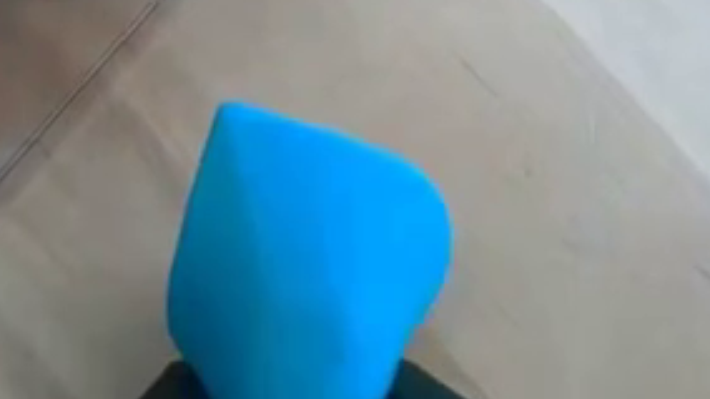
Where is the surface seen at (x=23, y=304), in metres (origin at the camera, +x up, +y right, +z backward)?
(-0.015, -0.048, -0.111)

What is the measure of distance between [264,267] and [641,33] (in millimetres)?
81

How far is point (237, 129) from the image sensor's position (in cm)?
9.1

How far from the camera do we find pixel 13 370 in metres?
0.11

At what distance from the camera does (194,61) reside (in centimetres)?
12.2

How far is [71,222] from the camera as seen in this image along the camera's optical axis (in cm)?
11.4

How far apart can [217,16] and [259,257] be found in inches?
2.01

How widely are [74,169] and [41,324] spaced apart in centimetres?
2.3

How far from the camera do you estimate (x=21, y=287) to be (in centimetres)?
11.1

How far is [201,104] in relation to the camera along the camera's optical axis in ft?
0.40

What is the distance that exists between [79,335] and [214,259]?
3.6 cm

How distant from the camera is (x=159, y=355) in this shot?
0.373 ft

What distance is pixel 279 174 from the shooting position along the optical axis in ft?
0.29

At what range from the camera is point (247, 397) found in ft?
0.28

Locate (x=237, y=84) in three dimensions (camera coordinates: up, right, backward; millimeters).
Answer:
(17, -18, -123)

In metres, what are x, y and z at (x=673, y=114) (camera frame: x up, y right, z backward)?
(0.013, 0.048, -0.137)
